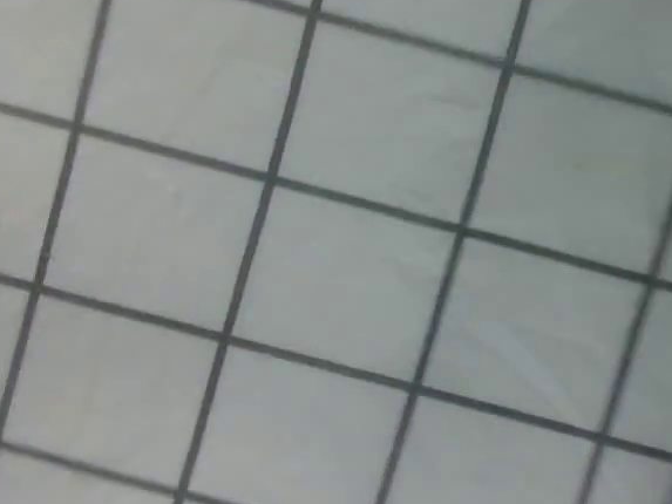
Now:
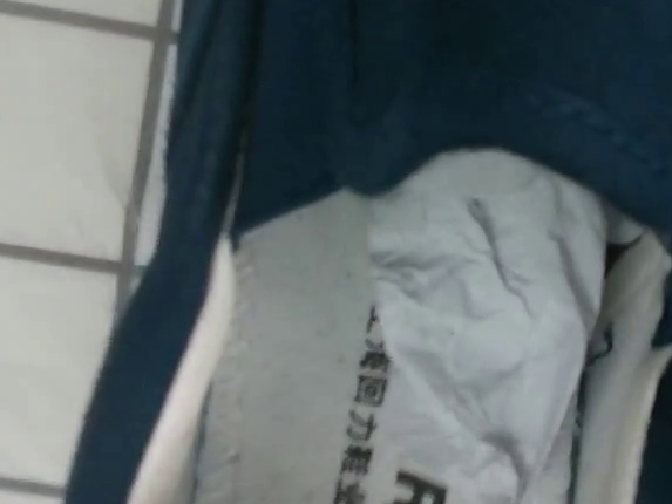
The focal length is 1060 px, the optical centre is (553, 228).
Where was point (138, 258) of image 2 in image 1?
[662, 277]
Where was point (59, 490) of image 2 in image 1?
[584, 433]
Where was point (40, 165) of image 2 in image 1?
[603, 205]
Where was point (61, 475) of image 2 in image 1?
[588, 422]
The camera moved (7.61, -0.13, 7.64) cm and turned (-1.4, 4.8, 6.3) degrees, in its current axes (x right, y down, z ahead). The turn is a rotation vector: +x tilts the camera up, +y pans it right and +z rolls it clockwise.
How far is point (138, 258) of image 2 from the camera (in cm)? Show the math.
In image 1: (662, 277)
Lens distortion: small
With the camera's turn undone = (662, 277) rotated by (1.4, -4.8, -6.3) degrees = (576, 244)
Shift in x = 576 − 138 = 438 px
Pixels from centre = 576 − 553 = 23 px
Depth = (focal length × move right − pixels from centre × move ahead) ÷ shift = (1060 × 7.61 − 23 × 7.64) ÷ 438 = (8066.6 − 175.72) ÷ 438 = 7890.88 ÷ 438 = 18.0 cm
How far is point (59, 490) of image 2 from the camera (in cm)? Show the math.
In image 1: (584, 433)
Lens distortion: small
With the camera's turn undone = (584, 433) rotated by (1.4, -4.8, -6.3) degrees = (516, 407)
Shift in x = 516 − 59 = 457 px
Pixels from centre = 516 − 553 = -37 px
Depth = (focal length × move right − pixels from centre × move ahead) ÷ shift = (1060 × 7.61 − (-37) × 7.64) ÷ 457 = (8066.6 − (-282.68)) ÷ 457 = 8349.28 ÷ 457 = 18.3 cm
